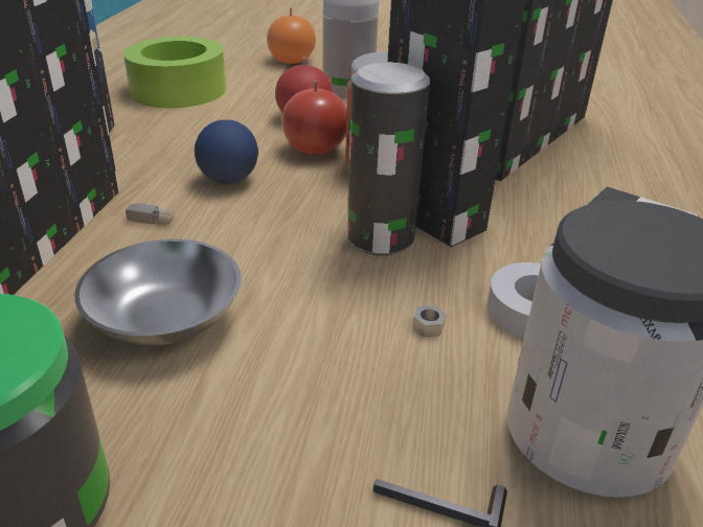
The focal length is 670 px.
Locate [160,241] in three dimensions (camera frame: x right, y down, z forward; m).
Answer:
(-0.135, -0.016, 0.469)

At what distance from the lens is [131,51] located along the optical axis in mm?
762

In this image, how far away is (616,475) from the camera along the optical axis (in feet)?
1.067

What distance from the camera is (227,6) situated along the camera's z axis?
1.129 metres

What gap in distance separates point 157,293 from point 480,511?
10.15 inches

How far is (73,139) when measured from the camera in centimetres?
50.4

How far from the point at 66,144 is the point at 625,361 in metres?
0.410

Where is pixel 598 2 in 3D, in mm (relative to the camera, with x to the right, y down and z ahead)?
(235, -248, 652)

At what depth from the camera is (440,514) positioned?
328 mm

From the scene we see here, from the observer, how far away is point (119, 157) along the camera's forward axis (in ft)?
2.109

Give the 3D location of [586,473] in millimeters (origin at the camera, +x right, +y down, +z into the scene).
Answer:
(112, 101, 329)

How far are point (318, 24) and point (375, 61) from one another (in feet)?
1.642

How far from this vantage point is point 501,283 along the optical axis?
17.95 inches

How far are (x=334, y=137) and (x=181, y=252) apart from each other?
0.724 feet

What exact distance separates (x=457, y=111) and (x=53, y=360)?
1.046 ft

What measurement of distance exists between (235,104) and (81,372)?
1.740ft

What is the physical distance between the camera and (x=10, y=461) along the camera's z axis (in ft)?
0.825

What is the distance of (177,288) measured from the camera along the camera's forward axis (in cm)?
46.5
